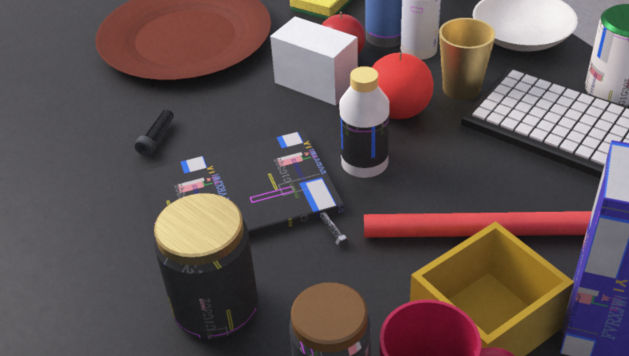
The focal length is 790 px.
<question>Give me the depth of the bolt at (334, 231). Report lengths in meters. A rough figure will do. Digits only.</question>
<answer>0.85</answer>
<question>What's the camera depth reading for the bowl at (526, 20)? Report lengths in meters. A rough figure will do. Digits only.</question>
<answer>1.15</answer>
<question>Estimate the camera's range to the jar at (206, 265). Report lengths in meters. A rough figure will do. Digits only.</question>
<answer>0.69</answer>
<question>How far does the camera sit from the plate at (182, 34)? Report lengths in meters. A rough figure will do. Digits only.</question>
<answer>1.16</answer>
<question>Does the spot at pixel (321, 286) appear deeper in the image than the spot at pixel (457, 214)?</question>
<answer>no</answer>
<question>Would you say the spot at pixel (158, 79) lies more than 2 m from where the camera is?</question>
<answer>no</answer>
<question>How much more remote from the camera is the spot at pixel (588, 37) than the spot at pixel (453, 67)? Report lengths in meters. A rough figure will do. Digits only.</question>
<answer>1.75</answer>
<question>Does the spot at pixel (52, 120) appear closer to the camera than the spot at pixel (591, 33) in this picture?</question>
<answer>yes</answer>
